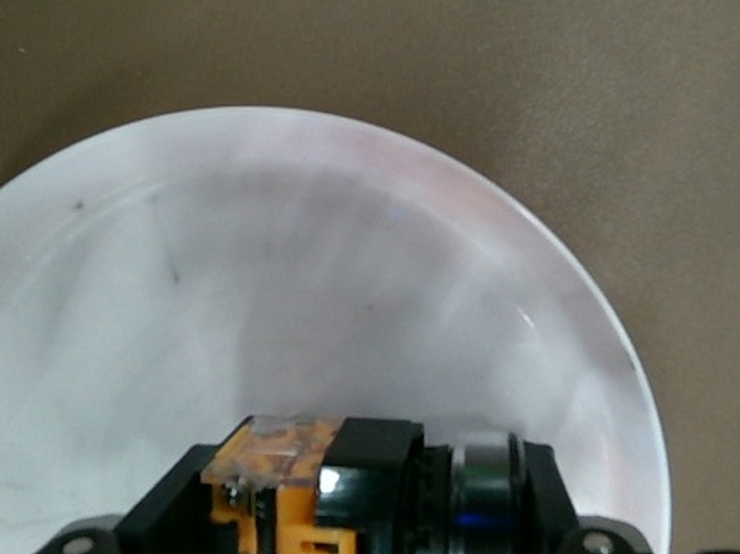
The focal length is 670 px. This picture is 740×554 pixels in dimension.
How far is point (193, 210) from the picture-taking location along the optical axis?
0.532 ft

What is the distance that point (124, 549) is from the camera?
0.12m

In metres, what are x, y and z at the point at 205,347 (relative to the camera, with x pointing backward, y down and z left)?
(-0.168, 0.017, 0.040)

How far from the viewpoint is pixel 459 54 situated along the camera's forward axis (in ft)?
0.51

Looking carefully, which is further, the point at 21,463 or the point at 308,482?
the point at 21,463

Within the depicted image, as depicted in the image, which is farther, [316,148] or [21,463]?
[21,463]

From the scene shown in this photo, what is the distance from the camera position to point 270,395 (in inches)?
6.62

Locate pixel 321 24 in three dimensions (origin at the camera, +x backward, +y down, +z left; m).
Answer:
(-0.157, -0.061, 0.011)

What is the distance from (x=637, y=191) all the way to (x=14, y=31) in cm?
15.7

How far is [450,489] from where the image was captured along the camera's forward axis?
0.14 meters

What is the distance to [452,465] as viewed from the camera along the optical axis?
0.14 m

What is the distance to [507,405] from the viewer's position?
161mm

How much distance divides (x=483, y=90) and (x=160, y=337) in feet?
0.33

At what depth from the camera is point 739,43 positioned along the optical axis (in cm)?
14.9

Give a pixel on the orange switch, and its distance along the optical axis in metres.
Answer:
[315, 515], 0.134 metres

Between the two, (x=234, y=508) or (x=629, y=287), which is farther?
(x=629, y=287)

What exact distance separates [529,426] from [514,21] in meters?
0.10

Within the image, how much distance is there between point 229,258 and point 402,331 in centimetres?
4.6
